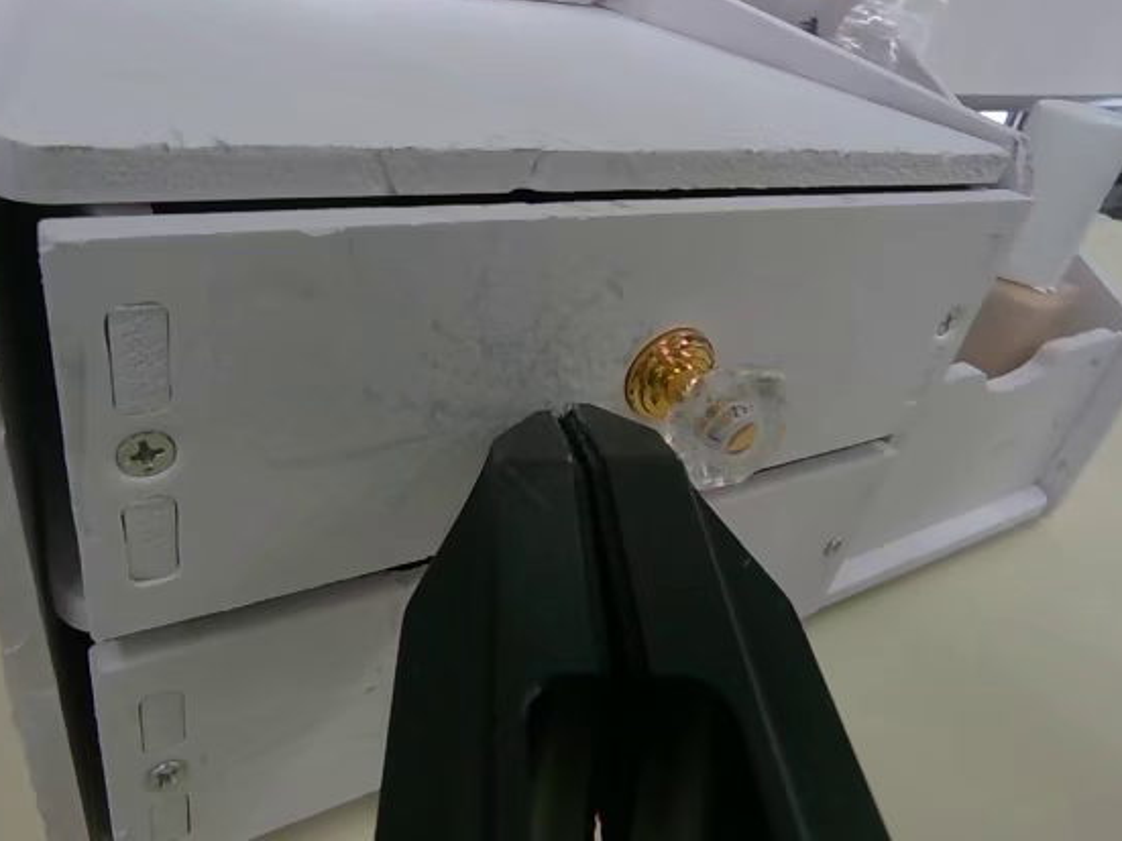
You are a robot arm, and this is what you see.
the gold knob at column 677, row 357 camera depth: 4 in
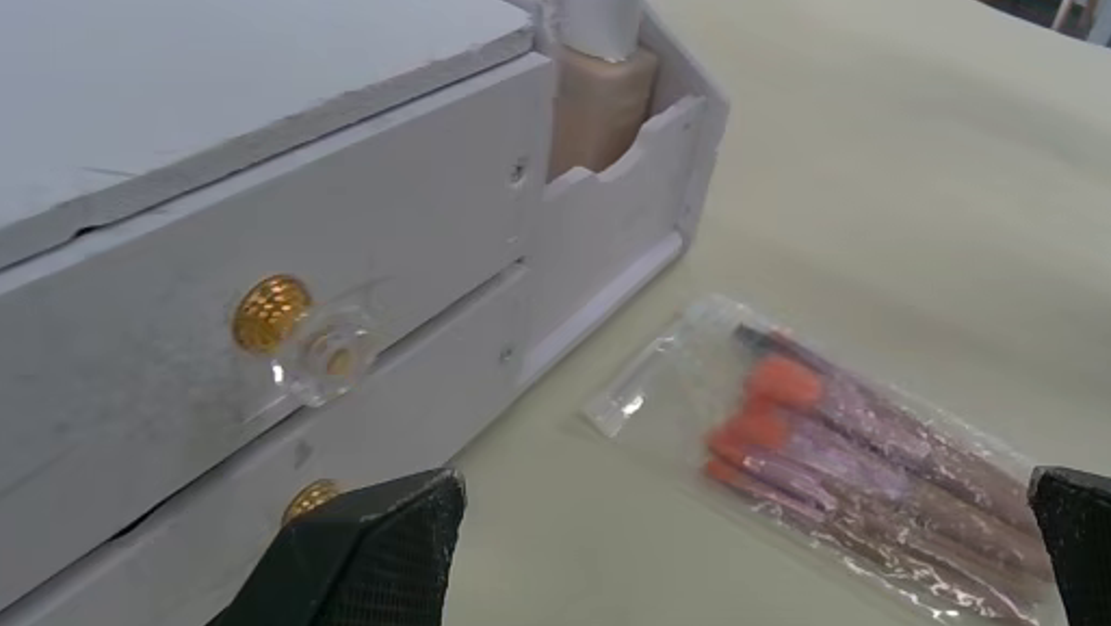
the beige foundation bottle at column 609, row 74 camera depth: 10 in
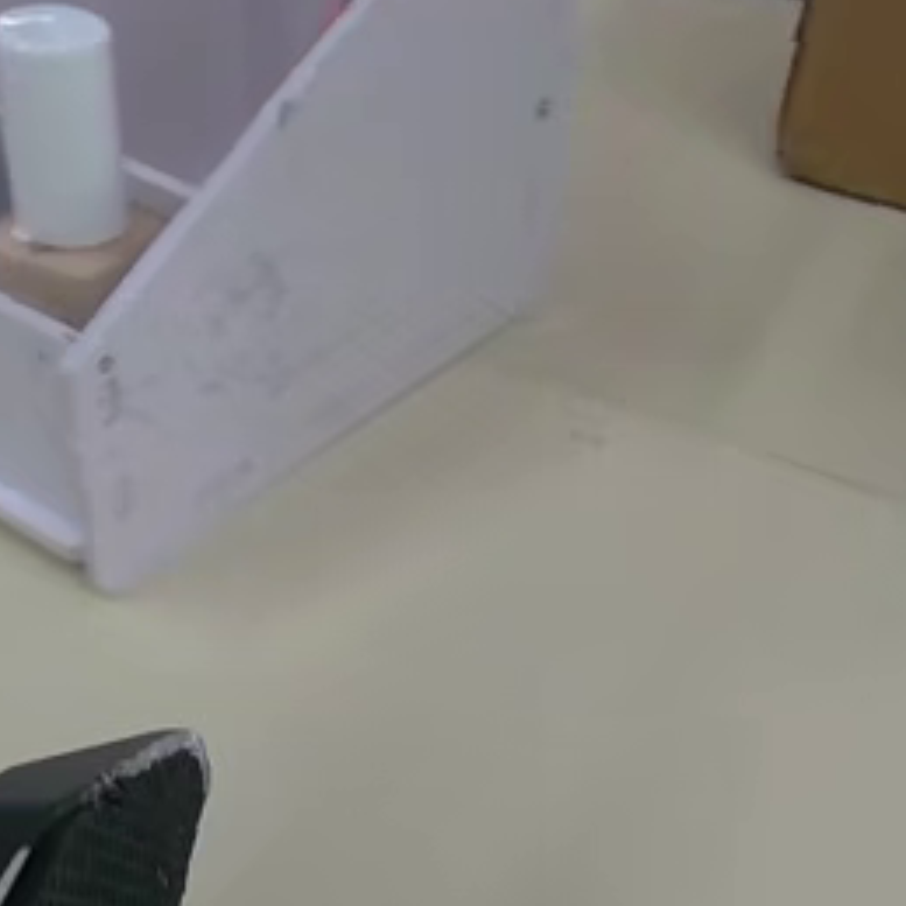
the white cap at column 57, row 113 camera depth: 11 in
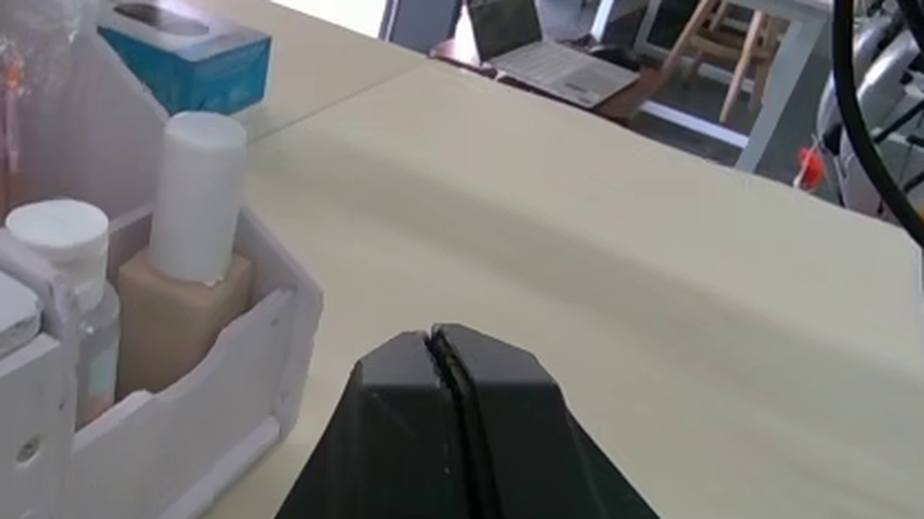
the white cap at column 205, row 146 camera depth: 9 in
